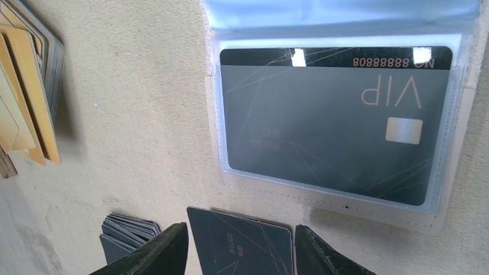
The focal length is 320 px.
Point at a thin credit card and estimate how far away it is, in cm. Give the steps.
Location: (334, 110)
Edges: (225, 125), (439, 125)
Size in pixels = 439 - 225 = 214 px
Physical size ≈ 8.5 cm
Depth = focal length × physical size / size in pixels = 320 × 8.5 / 214 = 12.7 cm
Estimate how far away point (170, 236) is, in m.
0.118
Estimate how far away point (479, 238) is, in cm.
12.1
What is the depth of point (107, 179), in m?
0.234
